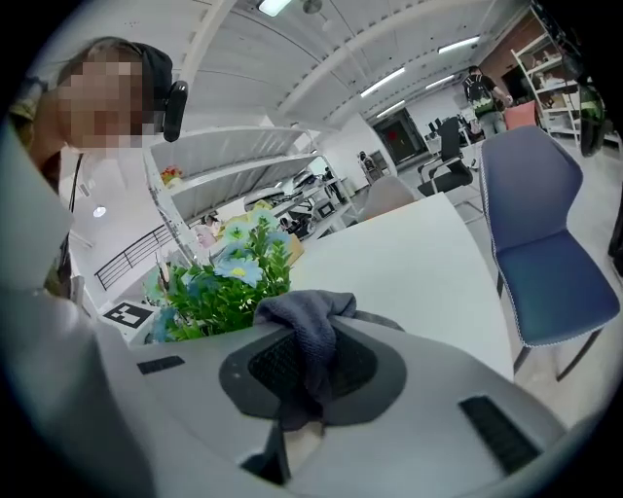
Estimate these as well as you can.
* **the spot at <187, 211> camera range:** 0.966 m
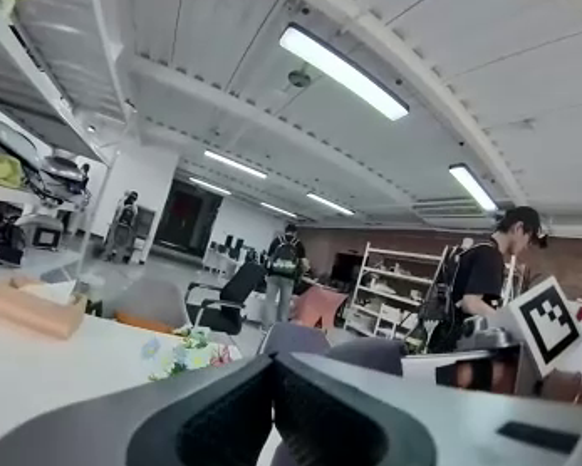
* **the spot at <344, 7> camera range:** 1.314 m
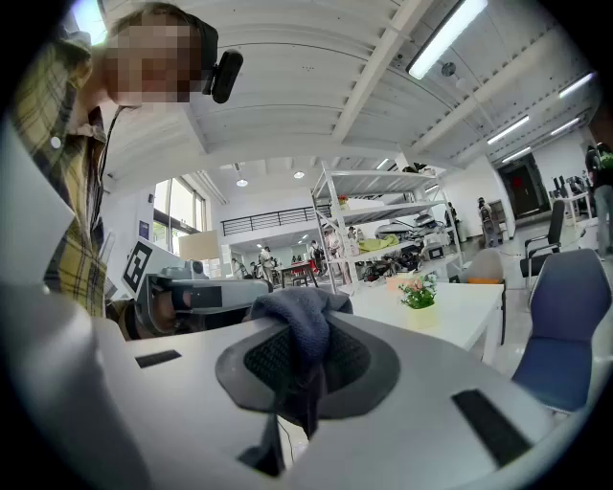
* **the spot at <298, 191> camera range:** 7.556 m
